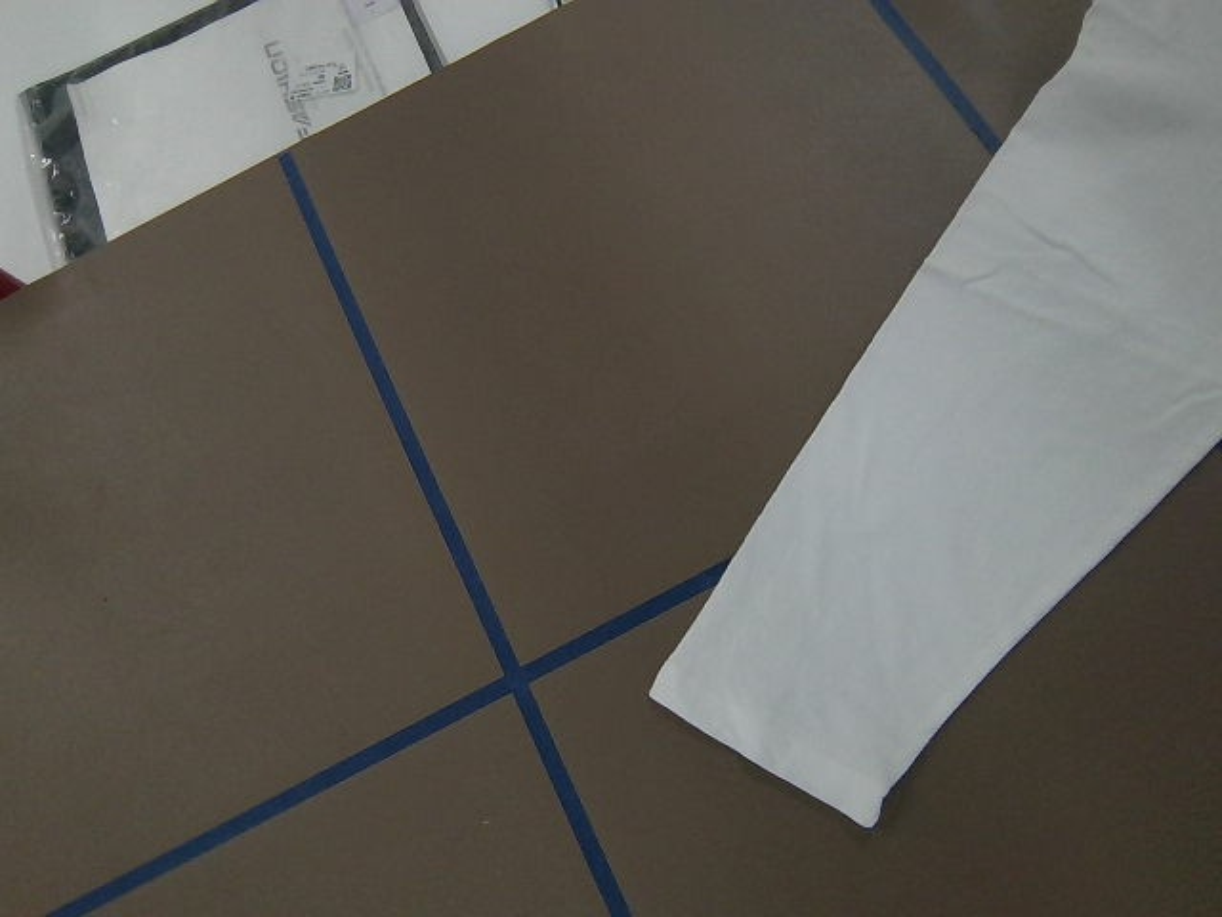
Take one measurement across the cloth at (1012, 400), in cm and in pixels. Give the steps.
Actual size ≈ 17.2 cm
Endpoints: (889, 319), (1160, 498)
Size in the image = √((1160 - 889)² + (498 - 319)²) = 325 px
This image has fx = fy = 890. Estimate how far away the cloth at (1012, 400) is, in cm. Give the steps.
Depth = focal length · actual size / size in the image = 890 · 17.2 / 325 = 47.1 cm
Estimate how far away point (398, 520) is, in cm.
52.8
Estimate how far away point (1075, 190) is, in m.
0.53
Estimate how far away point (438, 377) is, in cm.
55.2
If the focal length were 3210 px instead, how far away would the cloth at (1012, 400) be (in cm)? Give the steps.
Depth = focal length · actual size / size in the image = 3210 · 17.2 / 325 = 169.9 cm
